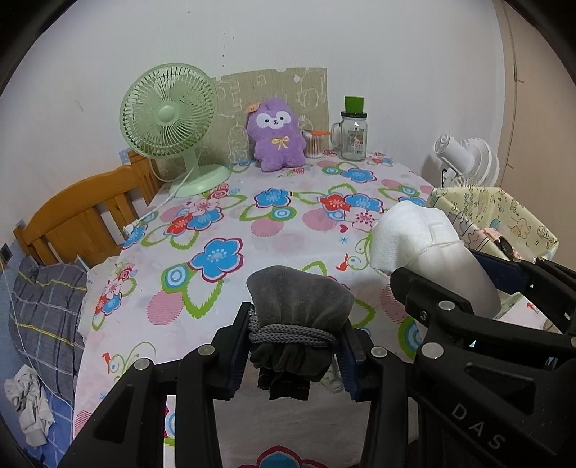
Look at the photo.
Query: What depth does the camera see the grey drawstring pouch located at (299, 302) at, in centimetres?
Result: 10 centimetres.
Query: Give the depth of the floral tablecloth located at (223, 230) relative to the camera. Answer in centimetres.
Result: 36 centimetres.
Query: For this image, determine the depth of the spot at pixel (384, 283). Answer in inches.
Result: 10 inches.
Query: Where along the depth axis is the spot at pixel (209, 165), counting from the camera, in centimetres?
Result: 62 centimetres.
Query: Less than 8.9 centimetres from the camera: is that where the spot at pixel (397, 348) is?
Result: No.
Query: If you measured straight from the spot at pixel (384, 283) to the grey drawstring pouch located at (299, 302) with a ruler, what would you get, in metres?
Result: 0.19 metres.
